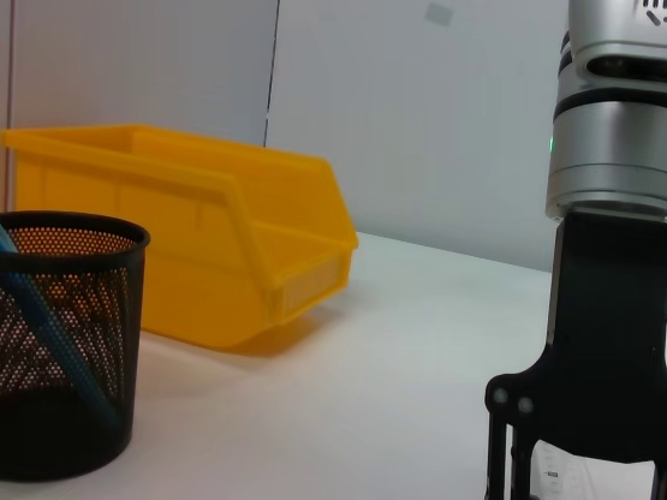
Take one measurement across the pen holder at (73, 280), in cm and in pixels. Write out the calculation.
Real span ≈ 12.6 cm
Edges: (74, 214), (74, 475)
Apparent span = 475 − 214 = 261 px
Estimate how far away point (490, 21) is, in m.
0.803
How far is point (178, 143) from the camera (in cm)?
60.7
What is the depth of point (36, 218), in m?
0.363
